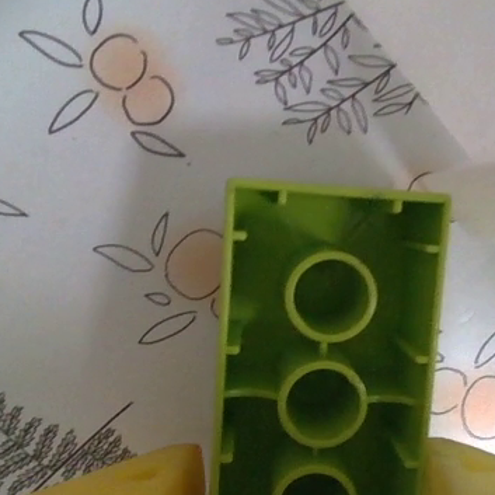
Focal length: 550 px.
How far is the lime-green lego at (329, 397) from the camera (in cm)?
8.1
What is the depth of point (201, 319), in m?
0.099
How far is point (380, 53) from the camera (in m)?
0.096
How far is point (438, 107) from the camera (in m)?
0.096
